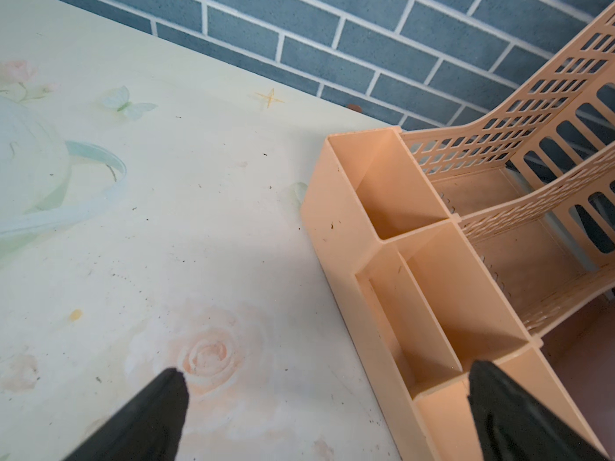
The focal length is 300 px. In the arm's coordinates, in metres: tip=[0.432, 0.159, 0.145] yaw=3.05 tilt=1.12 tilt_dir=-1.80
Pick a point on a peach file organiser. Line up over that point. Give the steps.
Peach file organiser: at (463, 255)
Going straight down, the gripper lands at: (270, 407)
Offset right in the image ≈ 0.107 m
Offset up in the image ≈ 0.076 m
Image right, in the arm's axes = (cos(yaw), sin(yaw)) = (cos(3.05), sin(3.05)) = (-0.996, 0.091)
Image up, in the arm's axes = (-sin(yaw), cos(yaw)) = (-0.091, -0.996)
Move = offset right * image right + offset up * image up = 0.107 * (-0.996, 0.091) + 0.076 * (-0.091, -0.996) = (-0.113, -0.066) m
New position = tip + move = (0.432, 0.159) + (-0.113, -0.066) = (0.319, 0.093) m
Length of the move = sqrt((-0.113)^2 + (-0.066)^2) = 0.131 m
Lined up before moving (within 0.02 m)? 0.131 >= 0.02, so no
